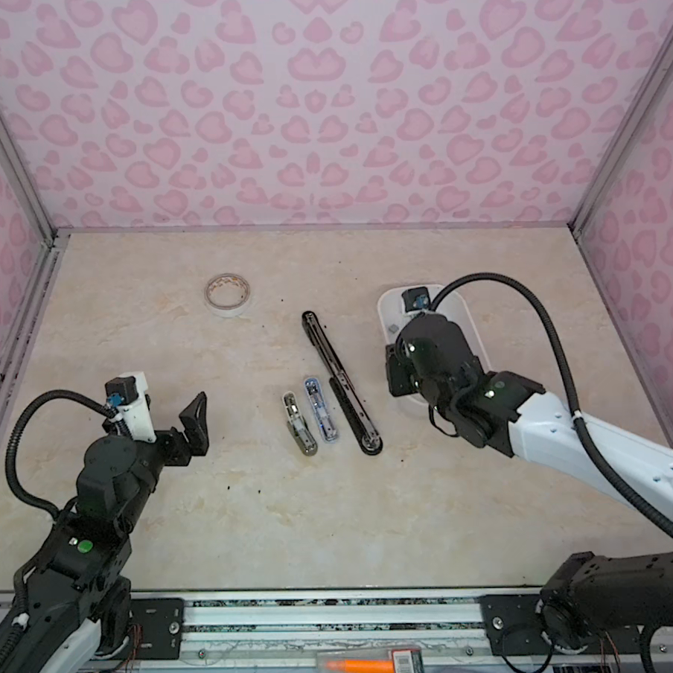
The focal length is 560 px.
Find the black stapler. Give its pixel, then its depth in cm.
(353, 408), 93.6 cm
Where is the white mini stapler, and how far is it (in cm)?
(296, 423), 91.9 cm
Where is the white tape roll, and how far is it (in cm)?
(226, 295), 111.8 cm
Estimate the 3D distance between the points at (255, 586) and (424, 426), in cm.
36.2
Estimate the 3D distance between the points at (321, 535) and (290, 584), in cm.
8.0
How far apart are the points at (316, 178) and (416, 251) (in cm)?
26.6
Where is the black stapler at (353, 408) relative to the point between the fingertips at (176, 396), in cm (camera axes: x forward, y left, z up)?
11.3, -27.5, -4.4
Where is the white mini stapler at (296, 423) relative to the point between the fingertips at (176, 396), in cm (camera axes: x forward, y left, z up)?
9.6, -17.9, -6.6
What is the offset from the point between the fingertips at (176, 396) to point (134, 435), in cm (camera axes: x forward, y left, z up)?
-8.9, 3.9, -3.3
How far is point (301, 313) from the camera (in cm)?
106.5
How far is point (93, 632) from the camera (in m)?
0.621
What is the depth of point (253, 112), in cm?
105.6
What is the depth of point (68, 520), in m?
0.643
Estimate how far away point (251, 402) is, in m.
0.971
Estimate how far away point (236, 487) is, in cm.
87.6
